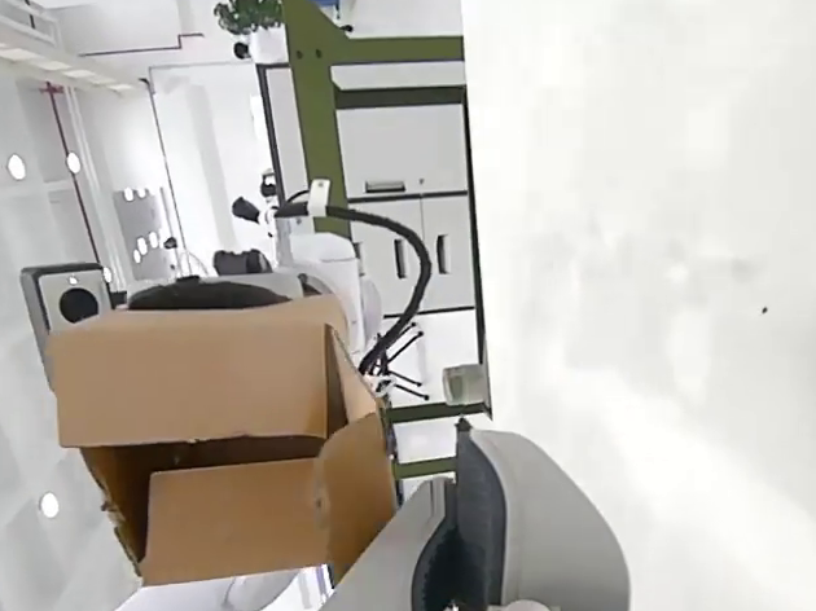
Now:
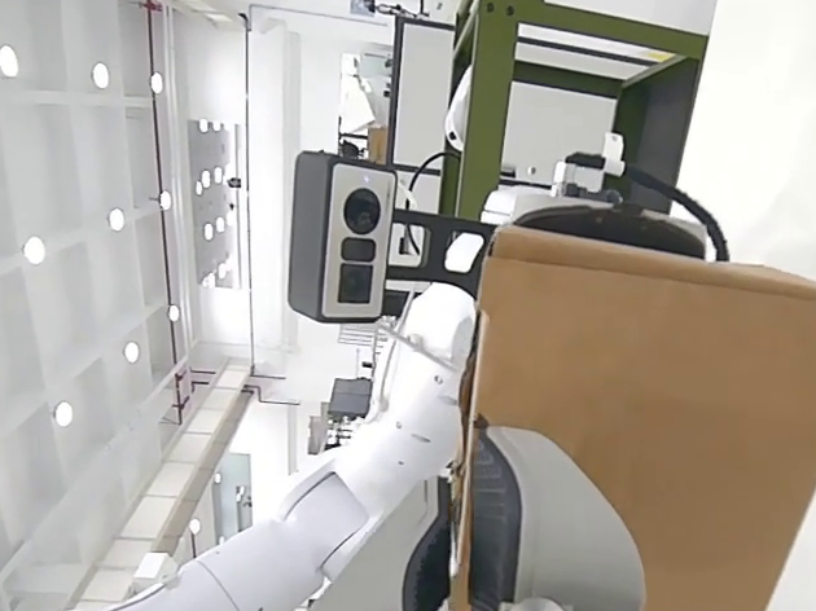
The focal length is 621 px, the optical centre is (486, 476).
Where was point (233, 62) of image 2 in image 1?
[145, 127]
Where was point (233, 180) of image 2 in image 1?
[169, 241]
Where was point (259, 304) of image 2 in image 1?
hidden
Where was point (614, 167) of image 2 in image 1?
[314, 209]
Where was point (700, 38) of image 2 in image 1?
hidden
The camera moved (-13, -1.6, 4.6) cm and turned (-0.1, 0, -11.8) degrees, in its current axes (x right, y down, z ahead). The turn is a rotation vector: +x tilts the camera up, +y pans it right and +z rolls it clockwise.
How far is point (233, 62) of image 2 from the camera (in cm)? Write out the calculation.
Match in image 1: (145, 127)
Lens distortion: too large to triangulate
Depth by eye ≈ 593.7 cm
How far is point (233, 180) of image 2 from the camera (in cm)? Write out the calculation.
Match in image 1: (169, 241)
Lens distortion: small
Without the rotation = (169, 241) rotated by (0.1, 0, 11.8) degrees = (224, 180)
Parallax in x = 224 - 233 = -9 px, too small to triangulate
Depth by eye ≈ 628.0 cm
